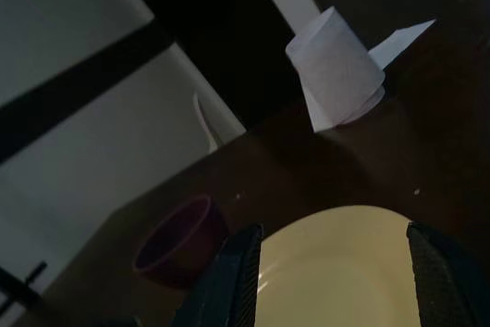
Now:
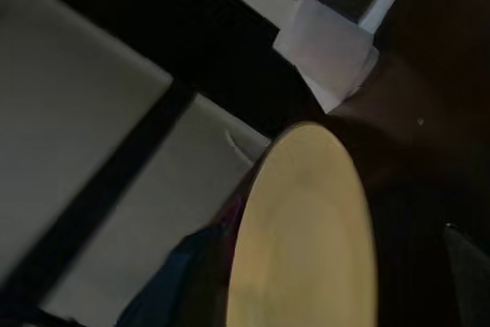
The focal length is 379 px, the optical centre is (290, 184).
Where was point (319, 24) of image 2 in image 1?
[339, 47]
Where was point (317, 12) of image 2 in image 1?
[341, 34]
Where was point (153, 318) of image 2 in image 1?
on the gripper
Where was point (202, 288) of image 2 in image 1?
on the gripper
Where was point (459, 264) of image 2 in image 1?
on the gripper
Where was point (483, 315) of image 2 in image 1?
on the gripper
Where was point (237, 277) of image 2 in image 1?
hidden
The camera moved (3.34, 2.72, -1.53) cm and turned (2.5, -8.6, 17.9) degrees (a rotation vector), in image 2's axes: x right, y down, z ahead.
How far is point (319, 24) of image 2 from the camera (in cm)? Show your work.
Match in image 1: (339, 47)
Lens distortion: small
Corrected for the turn = (339, 47) rotated by (-2.5, 8.6, -17.9) degrees = (353, 45)
Shift in x = 353 - 319 = 34 px
Pixels from centre = 353 - 290 = 63 px
Depth = (focal length * move right - pixels from centre * move ahead) / shift = (379 * 3.34 - 63 * (-1.53)) / 34 = (1265.86 - (-96.39)) / 34 = 1362.25 / 34 = 40.1 cm
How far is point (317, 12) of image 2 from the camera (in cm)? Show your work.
Match in image 1: (341, 34)
Lens distortion: small
Corrected for the turn = (341, 34) rotated by (-2.5, 8.6, -17.9) degrees = (351, 32)
Shift in x = 351 - 317 = 34 px
Pixels from centre = 351 - 290 = 61 px
Depth = (focal length * move right - pixels from centre * move ahead) / shift = (379 * 3.34 - 61 * (-1.53)) / 34 = (1265.86 - (-93.33)) / 34 = 1359.19 / 34 = 40.0 cm
